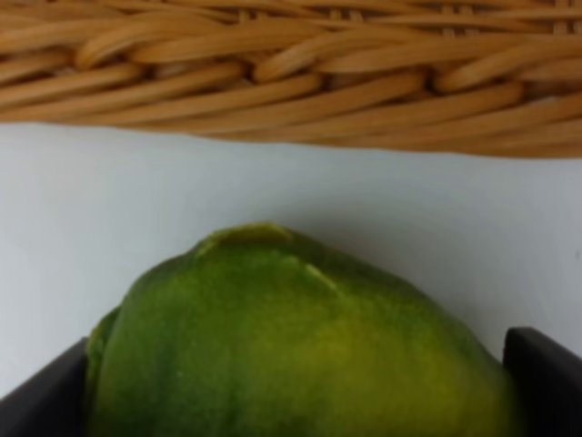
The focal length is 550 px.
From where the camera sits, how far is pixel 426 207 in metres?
0.150

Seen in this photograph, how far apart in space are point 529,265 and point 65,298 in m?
0.125

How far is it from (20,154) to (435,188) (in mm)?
114

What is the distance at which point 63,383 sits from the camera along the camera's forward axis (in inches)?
3.87

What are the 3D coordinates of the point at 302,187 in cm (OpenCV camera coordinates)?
(0.3, -1.0, 15.0)

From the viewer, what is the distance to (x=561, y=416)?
9.6 cm

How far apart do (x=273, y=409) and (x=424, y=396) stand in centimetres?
2.4

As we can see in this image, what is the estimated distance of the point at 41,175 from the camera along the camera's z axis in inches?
5.94

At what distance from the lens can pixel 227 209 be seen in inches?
5.91

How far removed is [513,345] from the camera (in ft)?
0.374

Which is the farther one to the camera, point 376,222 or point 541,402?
point 376,222

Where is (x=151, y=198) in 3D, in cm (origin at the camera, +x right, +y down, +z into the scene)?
(-3.8, -0.7, 15.0)

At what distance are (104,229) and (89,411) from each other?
0.056 m

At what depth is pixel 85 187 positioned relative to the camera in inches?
5.93

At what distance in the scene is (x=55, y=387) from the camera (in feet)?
0.315

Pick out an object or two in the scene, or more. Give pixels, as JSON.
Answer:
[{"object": "green fruit", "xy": [300, 347]}]

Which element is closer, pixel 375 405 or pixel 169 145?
pixel 375 405
